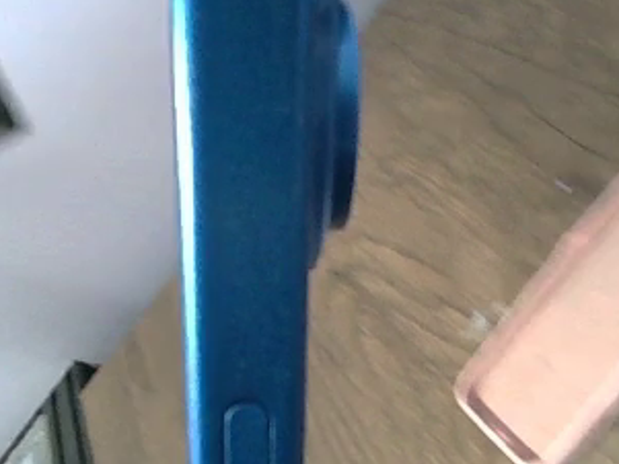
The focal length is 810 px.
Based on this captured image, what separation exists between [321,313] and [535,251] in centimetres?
16.8

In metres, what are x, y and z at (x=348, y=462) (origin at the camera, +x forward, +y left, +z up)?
(0.467, -0.023, -0.137)

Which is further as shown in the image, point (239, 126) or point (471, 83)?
point (471, 83)

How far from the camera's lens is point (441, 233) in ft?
1.684

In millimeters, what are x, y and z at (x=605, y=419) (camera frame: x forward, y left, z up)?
(364, -133, -85)

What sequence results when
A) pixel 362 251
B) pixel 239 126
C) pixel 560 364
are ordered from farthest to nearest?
pixel 362 251
pixel 560 364
pixel 239 126

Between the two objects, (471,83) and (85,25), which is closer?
(471,83)

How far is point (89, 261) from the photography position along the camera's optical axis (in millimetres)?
805

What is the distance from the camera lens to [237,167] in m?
0.045

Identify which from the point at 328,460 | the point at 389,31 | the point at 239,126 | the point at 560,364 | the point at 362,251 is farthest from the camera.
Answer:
the point at 389,31

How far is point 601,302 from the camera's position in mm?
398

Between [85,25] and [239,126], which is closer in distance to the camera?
[239,126]

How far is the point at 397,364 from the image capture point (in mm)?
481

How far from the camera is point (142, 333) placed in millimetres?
751

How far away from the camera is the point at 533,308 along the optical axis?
0.427m

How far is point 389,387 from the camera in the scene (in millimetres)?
475

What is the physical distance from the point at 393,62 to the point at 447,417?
326mm

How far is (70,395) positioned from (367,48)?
0.451 metres

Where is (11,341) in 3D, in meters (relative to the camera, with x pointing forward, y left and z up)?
(0.812, 0.311, -0.115)

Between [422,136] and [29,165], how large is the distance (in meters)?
0.380

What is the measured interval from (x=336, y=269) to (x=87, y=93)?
1.036ft

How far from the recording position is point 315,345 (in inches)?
21.57

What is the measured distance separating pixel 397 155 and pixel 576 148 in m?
0.154
